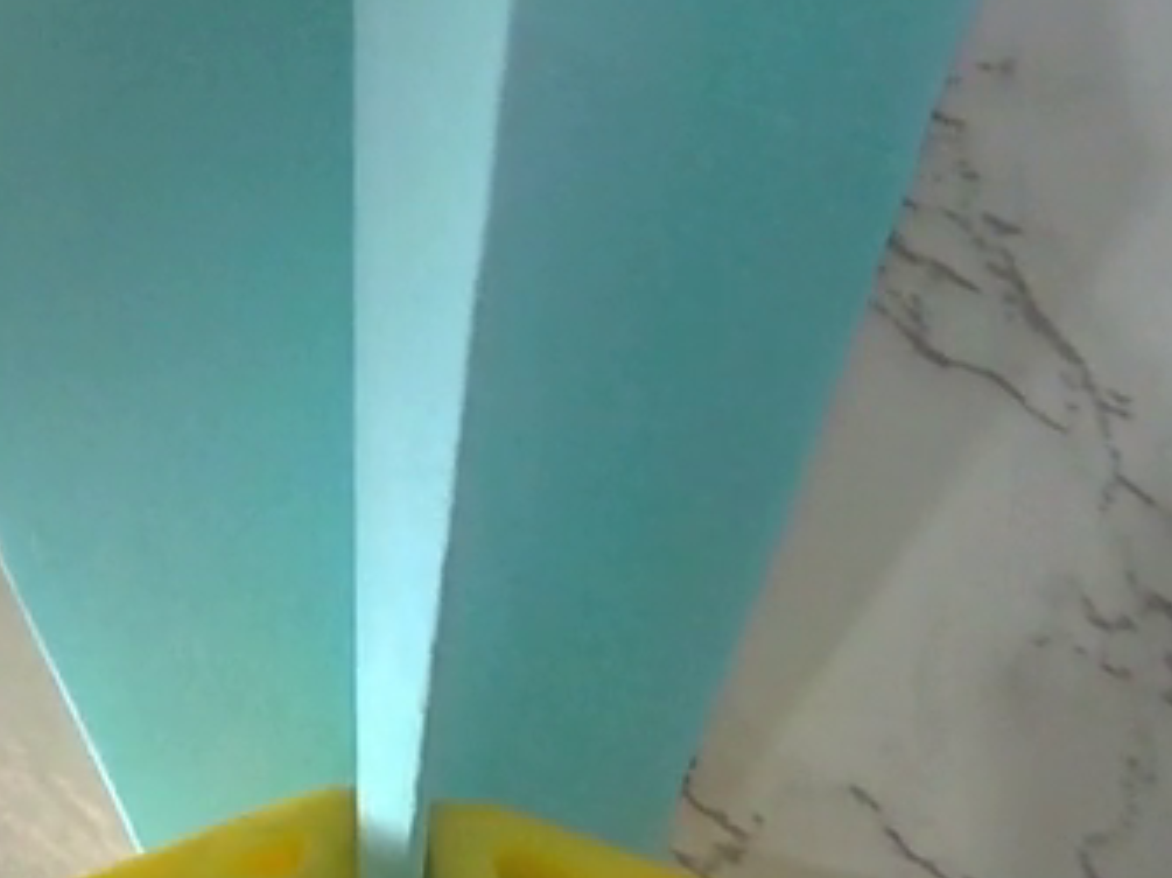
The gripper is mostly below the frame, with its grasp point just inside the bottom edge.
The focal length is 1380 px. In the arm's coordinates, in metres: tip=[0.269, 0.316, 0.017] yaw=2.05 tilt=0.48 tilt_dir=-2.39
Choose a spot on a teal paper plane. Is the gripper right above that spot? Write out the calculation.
Teal paper plane: at (155, 183)
Spot straight below the gripper: (414, 837)
Error right in the picture ≈ -0.018 m
Error up in the picture ≈ 0.048 m
Picture right, in the arm's axes = (cos(yaw), sin(yaw)) = (cos(2.05), sin(2.05)) = (-0.461, 0.887)
Picture up, in the arm's axes = (-sin(yaw), cos(yaw)) = (-0.887, -0.461)
Move = error right · picture right + error up · picture up = -0.018 · (-0.461, 0.887) + 0.048 · (-0.887, -0.461) = (-0.034, -0.038) m
Goal = tip + move = (0.269, 0.316) + (-0.034, -0.038) = (0.235, 0.278) m
Distance to move = √((-0.034)² + (-0.038)²) = 0.051 m
Lined up (within 0.02 m)? 0.051 ≥ 0.02, so no
